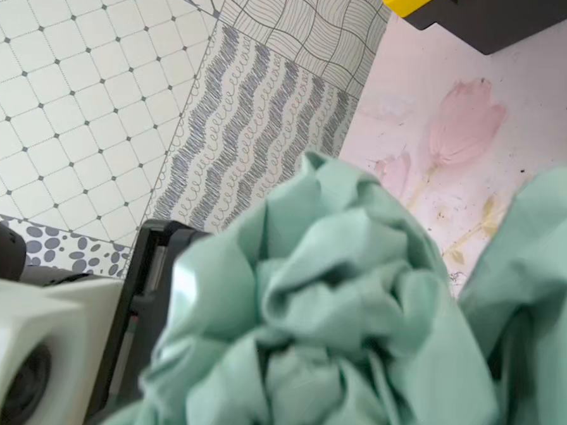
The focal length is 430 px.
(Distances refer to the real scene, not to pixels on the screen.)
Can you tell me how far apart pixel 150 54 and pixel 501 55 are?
0.48 metres

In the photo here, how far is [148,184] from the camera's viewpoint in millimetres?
676

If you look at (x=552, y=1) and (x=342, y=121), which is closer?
(x=552, y=1)

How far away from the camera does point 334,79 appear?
74.3cm

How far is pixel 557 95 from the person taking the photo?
0.39 meters

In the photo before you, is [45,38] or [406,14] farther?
[45,38]

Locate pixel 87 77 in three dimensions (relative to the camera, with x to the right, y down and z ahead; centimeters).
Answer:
(-26.6, -17.6, 60.9)

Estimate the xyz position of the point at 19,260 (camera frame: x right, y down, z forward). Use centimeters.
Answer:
(-10.8, 1.8, 19.2)

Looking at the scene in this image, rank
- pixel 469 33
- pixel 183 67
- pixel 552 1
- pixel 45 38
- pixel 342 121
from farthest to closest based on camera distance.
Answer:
pixel 342 121 > pixel 183 67 > pixel 45 38 > pixel 469 33 > pixel 552 1

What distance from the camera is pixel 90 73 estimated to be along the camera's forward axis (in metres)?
0.61

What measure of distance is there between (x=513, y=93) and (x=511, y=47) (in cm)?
5.9

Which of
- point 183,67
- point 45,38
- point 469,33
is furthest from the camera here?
point 183,67

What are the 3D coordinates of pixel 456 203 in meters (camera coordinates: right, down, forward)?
(0.201, -0.011, 0.470)

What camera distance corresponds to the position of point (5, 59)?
57.2cm

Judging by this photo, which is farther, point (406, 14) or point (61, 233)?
point (61, 233)

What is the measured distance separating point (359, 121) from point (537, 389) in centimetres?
66.7

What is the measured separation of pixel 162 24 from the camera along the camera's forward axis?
62.5 cm

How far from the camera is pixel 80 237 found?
0.66m

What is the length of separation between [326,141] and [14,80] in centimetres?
46.6

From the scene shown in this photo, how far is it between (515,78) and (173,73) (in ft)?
1.55

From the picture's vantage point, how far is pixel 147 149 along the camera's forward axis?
0.66 meters

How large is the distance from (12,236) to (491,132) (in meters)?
0.44

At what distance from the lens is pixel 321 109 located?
2.455ft
